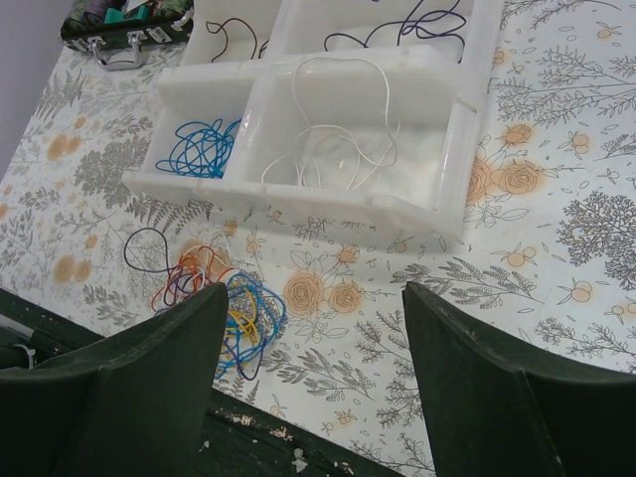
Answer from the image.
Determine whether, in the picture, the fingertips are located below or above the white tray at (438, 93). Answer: below
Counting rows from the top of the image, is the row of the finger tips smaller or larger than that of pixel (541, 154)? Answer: larger
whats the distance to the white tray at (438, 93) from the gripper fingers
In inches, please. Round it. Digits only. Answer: 9
